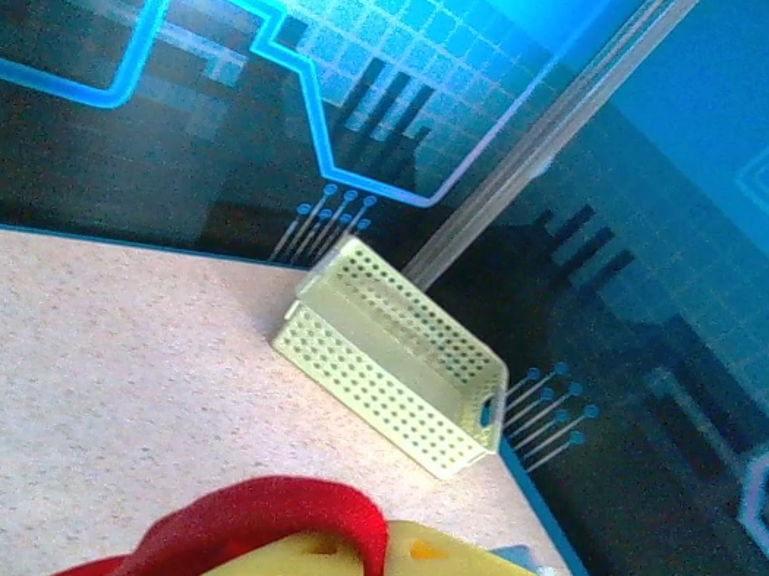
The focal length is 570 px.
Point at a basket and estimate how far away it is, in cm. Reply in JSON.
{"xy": [368, 336], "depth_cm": 80.0}
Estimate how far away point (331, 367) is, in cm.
65.2
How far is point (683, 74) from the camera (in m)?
0.70
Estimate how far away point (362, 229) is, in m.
0.83
